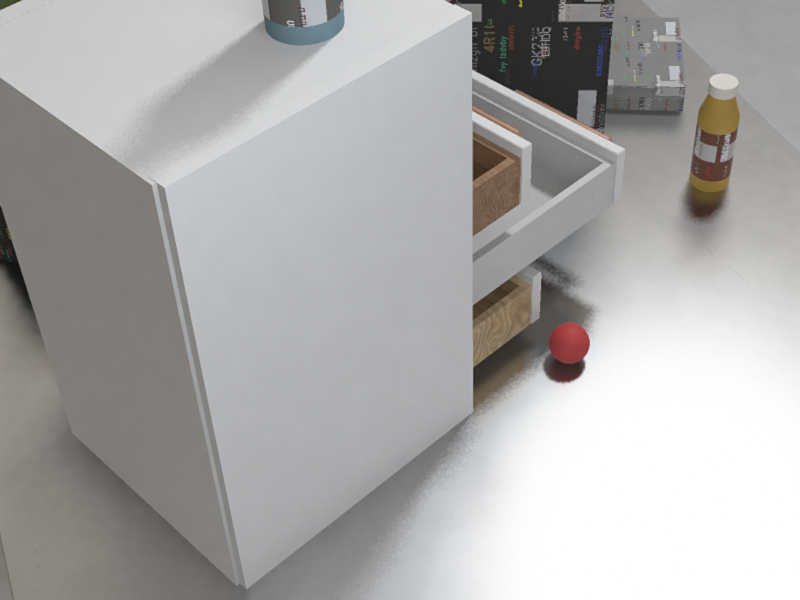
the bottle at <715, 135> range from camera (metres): 1.43
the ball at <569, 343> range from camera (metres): 1.28
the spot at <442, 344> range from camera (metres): 1.16
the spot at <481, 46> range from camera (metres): 1.47
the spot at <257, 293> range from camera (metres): 0.95
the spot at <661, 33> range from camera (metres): 1.67
